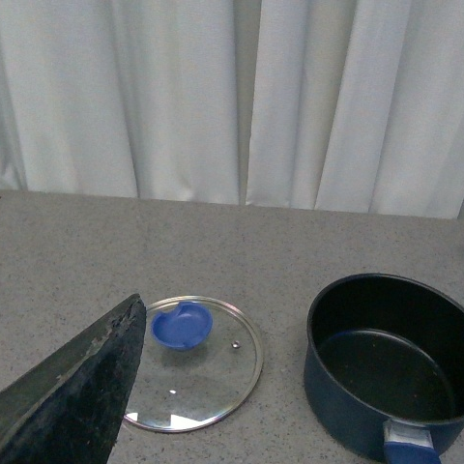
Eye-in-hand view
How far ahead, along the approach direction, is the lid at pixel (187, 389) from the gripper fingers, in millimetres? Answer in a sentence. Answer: In the gripper's forward direction, the gap from the tips to the lid at pixel (187, 389) measures 179 mm.
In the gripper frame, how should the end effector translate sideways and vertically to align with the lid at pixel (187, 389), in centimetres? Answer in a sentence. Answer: It's 9.0 cm left and 25.6 cm down in the gripper's frame.
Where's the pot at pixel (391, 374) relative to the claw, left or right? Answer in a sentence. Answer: In this image, the pot at pixel (391, 374) sits on the gripper's right.
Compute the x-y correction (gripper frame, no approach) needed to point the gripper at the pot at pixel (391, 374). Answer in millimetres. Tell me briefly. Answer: Move the gripper 122 mm right and 263 mm down.
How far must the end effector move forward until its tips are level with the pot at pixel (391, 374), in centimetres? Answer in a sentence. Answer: To be level with the pot at pixel (391, 374), the gripper must still advance 20.2 cm.
